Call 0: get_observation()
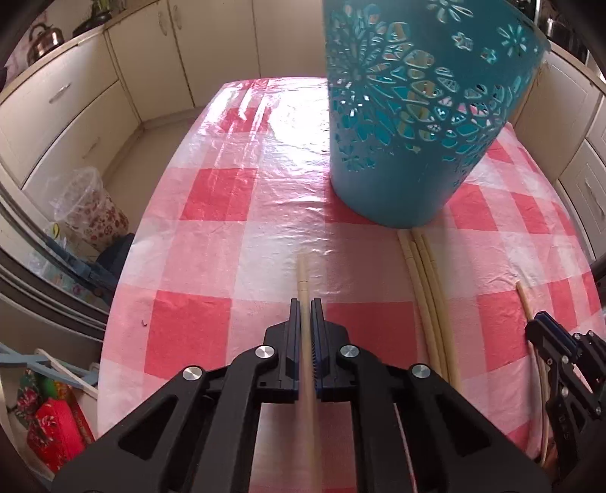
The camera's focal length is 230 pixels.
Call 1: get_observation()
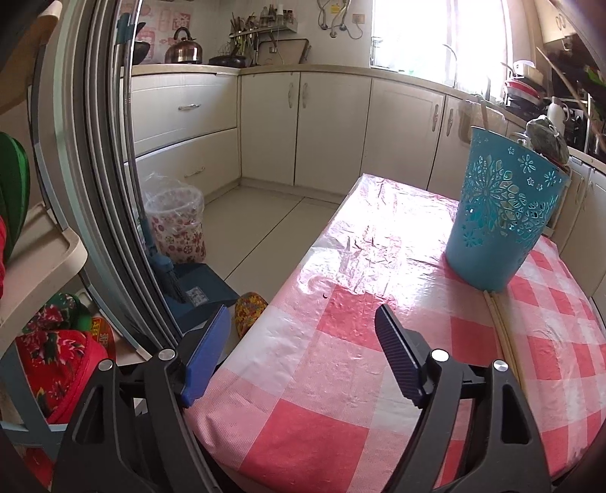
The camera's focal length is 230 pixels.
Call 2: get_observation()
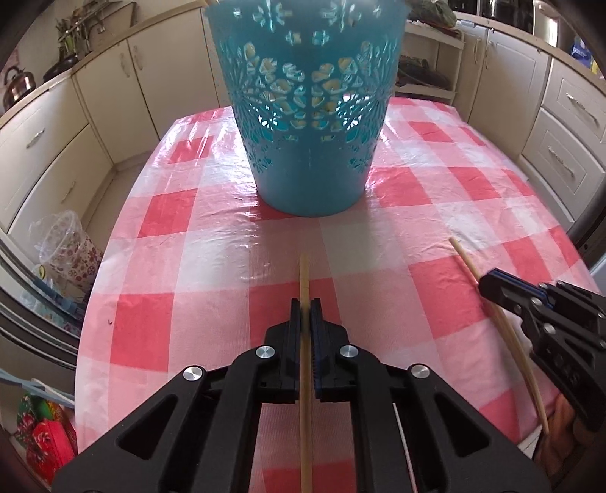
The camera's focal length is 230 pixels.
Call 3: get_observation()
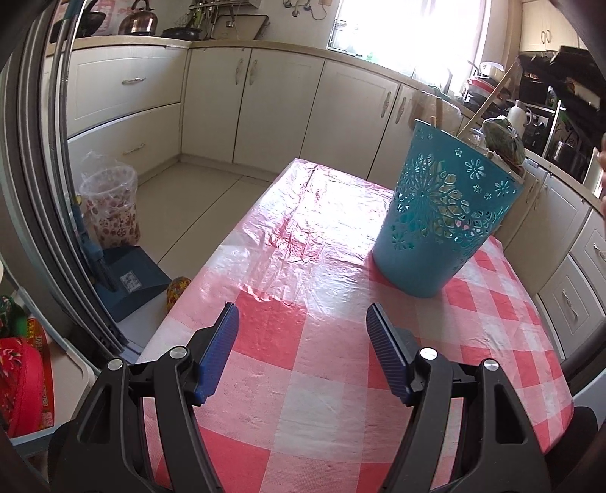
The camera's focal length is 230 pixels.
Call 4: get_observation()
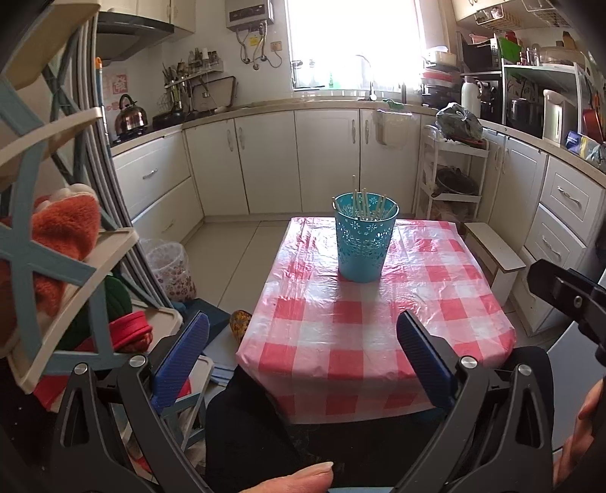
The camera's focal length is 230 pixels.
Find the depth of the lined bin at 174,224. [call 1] Roughly 69.5 cm.
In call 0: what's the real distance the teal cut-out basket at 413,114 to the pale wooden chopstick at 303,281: Roughly 10.9 cm.
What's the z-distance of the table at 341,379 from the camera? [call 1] Roughly 12.6 cm.
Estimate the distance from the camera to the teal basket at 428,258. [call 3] Roughly 19.7 cm.
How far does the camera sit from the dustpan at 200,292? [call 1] Roughly 72.7 cm.
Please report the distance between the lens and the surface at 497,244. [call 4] Roughly 80.3 cm.
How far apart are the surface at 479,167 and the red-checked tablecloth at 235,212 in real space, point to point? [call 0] Roughly 26.4 cm.
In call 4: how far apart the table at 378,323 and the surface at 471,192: Roughly 118.6 cm.
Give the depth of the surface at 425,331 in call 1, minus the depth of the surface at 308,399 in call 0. 5.5 cm.
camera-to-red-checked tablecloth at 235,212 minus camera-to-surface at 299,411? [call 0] Roughly 6.5 cm.
